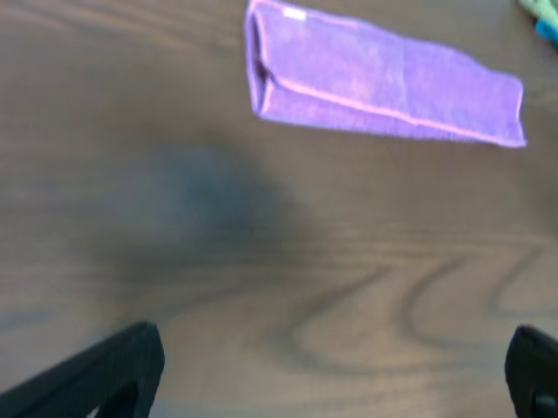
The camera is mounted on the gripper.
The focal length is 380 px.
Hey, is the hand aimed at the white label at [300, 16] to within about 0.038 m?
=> No.
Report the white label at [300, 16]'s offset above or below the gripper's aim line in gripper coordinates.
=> Move the gripper 0.078 m up.
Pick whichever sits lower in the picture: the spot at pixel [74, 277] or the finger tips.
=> The finger tips are lower in the picture.
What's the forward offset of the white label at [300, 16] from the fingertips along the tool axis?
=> Approximately 0.250 m.
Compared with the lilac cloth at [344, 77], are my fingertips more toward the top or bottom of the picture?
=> The fingertips are closer to the bottom edge than the lilac cloth at [344, 77].
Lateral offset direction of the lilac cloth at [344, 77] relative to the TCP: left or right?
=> Hmm, right.
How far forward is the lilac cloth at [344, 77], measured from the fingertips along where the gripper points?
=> Roughly 0.229 m ahead of the tips.
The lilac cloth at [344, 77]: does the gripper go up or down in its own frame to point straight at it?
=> Go up.
